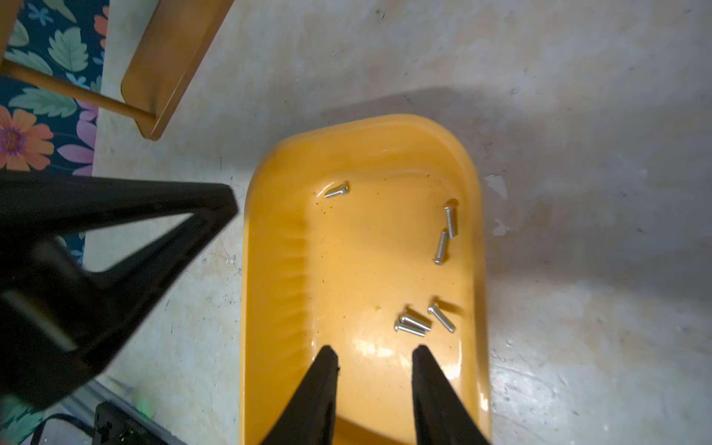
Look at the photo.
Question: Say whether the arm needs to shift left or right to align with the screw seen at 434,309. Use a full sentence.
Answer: For alignment with the screw seen at 434,309, the direction of travel is right.

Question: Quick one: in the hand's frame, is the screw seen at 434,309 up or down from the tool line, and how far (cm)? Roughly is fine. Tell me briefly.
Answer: The gripper should go 5 centimetres down.

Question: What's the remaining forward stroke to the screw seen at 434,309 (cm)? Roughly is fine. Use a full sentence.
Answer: The fingertips would draw level with the screw seen at 434,309 after a forward move of 7 centimetres.

